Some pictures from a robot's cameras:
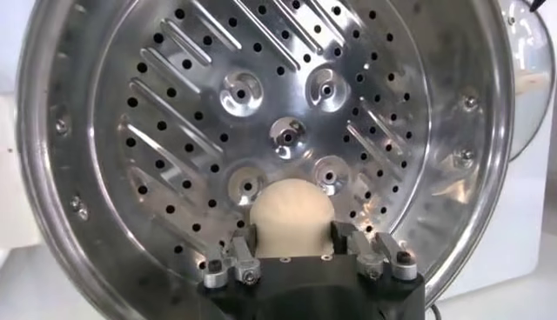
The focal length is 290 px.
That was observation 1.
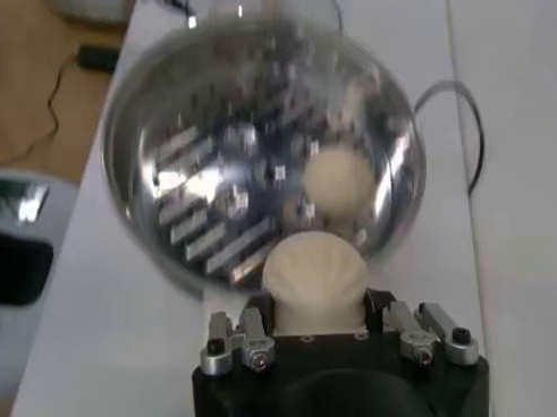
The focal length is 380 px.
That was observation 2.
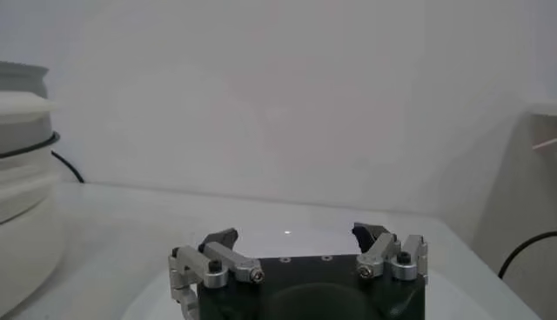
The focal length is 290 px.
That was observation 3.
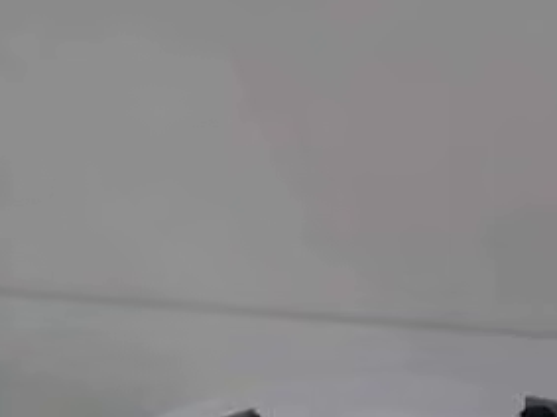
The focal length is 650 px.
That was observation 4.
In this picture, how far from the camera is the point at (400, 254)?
approximately 54.0 centimeters

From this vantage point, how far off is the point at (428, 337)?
approximately 52.4 centimeters

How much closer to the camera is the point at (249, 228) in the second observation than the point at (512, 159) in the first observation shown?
9.9 centimeters

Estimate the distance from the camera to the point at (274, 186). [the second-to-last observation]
approximately 55.8 centimeters

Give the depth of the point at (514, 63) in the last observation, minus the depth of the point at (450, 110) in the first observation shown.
23.8 centimeters

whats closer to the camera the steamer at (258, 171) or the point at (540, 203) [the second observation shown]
the steamer at (258, 171)

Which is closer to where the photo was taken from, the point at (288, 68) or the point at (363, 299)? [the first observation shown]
the point at (363, 299)

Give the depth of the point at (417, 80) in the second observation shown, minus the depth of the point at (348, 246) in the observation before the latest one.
23.5 centimeters

